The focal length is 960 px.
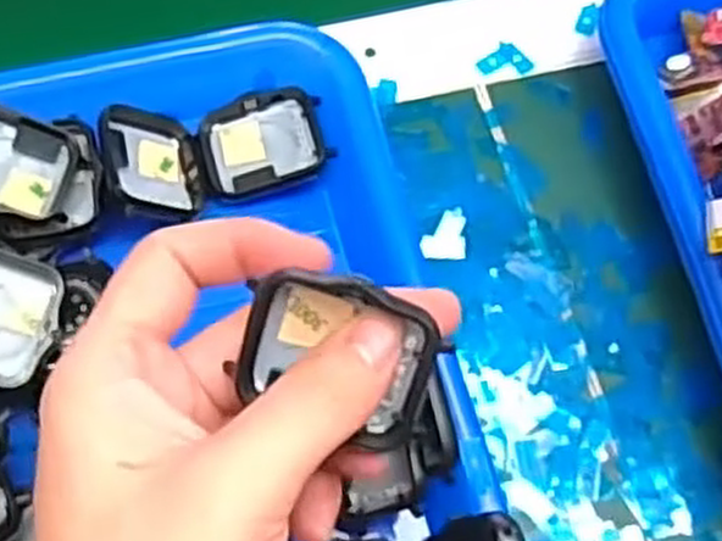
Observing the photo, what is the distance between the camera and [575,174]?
379mm

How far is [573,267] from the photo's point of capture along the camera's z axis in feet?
1.192

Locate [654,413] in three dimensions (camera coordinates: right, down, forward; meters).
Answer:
(0.101, 0.050, 0.344)

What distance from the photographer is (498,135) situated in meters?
0.381

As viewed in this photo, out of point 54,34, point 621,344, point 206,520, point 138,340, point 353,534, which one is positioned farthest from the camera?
point 54,34

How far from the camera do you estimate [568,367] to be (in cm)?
34.6

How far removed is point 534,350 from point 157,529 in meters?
0.192

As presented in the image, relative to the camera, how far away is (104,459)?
0.650 feet

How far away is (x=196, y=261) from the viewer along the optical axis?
23.4cm

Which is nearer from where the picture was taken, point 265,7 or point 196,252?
point 196,252

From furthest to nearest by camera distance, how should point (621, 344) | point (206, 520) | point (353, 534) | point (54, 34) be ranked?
point (54, 34) > point (621, 344) > point (353, 534) > point (206, 520)

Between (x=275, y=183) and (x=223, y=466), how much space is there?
0.175 metres

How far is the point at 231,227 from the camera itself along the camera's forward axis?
232mm

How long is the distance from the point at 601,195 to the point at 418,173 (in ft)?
0.228

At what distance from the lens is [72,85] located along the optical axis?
1.107 ft

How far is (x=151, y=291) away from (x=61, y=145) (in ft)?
0.431

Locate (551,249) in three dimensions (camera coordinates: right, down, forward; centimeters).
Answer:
(7.0, -0.7, 36.5)

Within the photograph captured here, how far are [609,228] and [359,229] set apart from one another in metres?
0.098

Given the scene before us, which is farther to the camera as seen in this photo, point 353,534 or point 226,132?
point 226,132

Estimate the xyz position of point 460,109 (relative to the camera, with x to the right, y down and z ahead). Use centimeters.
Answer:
(3.8, -6.3, 38.5)

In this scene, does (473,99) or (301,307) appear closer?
(301,307)

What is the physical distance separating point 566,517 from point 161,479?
0.177m

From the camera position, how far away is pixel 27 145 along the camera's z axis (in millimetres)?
331
